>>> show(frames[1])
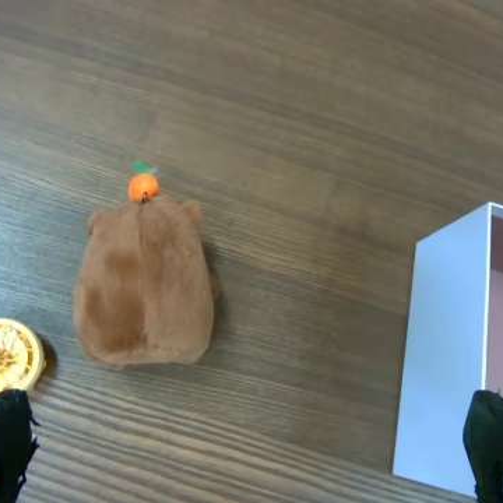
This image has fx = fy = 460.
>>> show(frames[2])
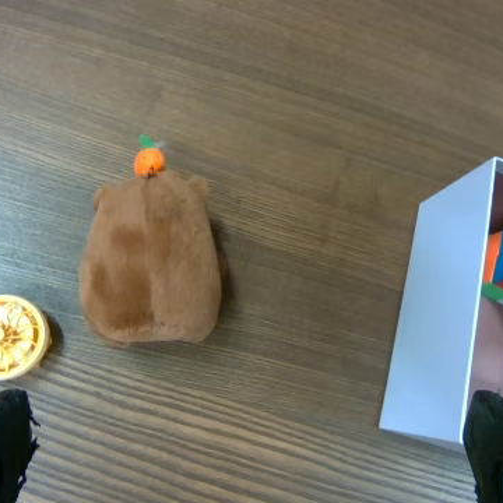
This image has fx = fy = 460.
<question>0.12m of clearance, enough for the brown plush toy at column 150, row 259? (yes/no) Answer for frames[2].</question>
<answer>Yes.</answer>
